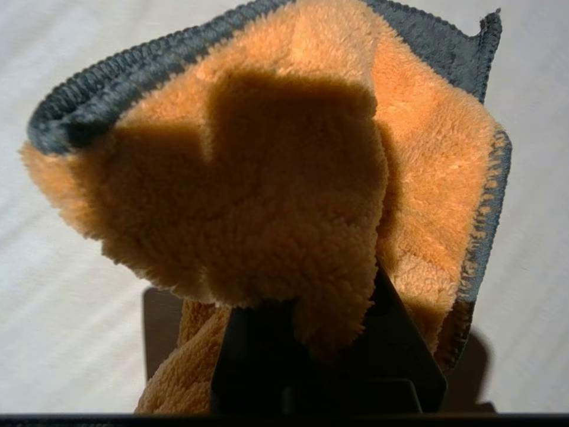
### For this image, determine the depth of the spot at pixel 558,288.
17.1 centimetres

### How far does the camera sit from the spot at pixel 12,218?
15.1 centimetres

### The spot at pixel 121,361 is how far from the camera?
15.7 centimetres

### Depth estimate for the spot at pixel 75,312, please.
15.6 centimetres

